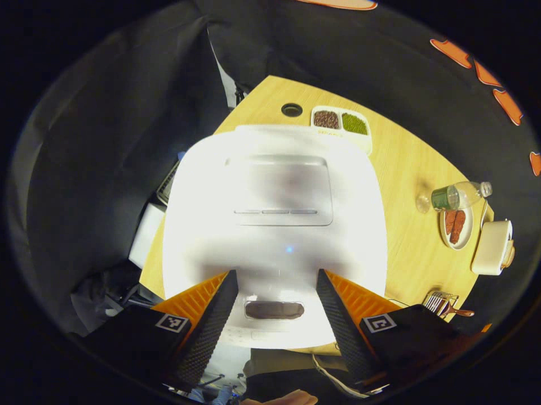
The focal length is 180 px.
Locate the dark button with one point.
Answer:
[275, 309]

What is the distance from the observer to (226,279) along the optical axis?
5.20 inches

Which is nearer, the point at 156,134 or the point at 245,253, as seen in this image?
the point at 245,253

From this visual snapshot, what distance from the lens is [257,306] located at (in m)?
0.144

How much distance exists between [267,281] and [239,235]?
0.056m

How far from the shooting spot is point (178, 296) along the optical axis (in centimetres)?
9.8

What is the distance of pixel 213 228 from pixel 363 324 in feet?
0.497

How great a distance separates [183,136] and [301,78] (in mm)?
686

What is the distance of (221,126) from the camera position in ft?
1.362

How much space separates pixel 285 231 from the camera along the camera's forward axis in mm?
164

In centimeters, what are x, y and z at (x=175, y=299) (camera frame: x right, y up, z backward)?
(-6.5, -7.4, -9.3)

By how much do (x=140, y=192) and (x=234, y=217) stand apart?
2.731 ft

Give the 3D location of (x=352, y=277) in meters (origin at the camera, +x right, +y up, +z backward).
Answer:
(0.079, -0.082, -0.148)

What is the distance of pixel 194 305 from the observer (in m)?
0.090

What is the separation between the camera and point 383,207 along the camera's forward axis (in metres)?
0.356

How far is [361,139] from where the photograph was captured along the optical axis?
1.231ft

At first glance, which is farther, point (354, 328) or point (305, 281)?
point (305, 281)

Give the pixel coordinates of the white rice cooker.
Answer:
(276,207)

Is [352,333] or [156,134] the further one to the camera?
[156,134]
